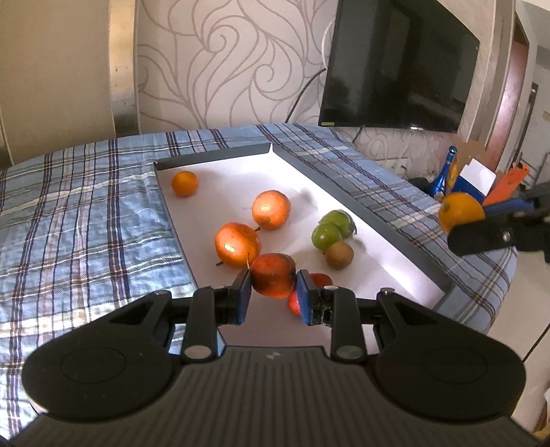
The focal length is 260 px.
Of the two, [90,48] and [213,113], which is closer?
[90,48]

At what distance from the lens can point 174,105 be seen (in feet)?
1.768

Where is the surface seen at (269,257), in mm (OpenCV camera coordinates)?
(-3, 25, 157)

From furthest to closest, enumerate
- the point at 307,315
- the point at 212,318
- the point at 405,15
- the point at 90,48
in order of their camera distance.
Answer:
the point at 405,15 > the point at 90,48 > the point at 307,315 > the point at 212,318

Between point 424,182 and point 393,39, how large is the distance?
0.823 m

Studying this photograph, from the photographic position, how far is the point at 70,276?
18.8cm

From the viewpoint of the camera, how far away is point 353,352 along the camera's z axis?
0.197 ft

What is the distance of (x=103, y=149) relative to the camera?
0.360m

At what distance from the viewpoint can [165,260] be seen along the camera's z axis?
0.735ft

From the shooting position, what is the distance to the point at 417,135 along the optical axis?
1.032 metres

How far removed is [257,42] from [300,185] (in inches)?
17.38

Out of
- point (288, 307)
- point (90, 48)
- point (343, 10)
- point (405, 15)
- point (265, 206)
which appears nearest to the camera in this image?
point (288, 307)

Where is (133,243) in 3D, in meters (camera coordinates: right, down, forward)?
(-0.145, 0.028, 0.237)

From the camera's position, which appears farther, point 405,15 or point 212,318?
point 405,15

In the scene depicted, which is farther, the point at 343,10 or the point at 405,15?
the point at 405,15

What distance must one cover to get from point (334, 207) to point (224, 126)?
460 millimetres

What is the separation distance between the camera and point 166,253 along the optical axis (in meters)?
0.231

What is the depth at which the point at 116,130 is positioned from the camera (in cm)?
44.7

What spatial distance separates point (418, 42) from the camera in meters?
0.612

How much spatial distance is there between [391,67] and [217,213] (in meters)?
0.713

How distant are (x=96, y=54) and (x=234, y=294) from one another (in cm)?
53.9

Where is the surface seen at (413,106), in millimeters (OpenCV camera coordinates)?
(516, -406, 786)

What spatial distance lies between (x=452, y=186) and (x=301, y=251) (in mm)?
1330
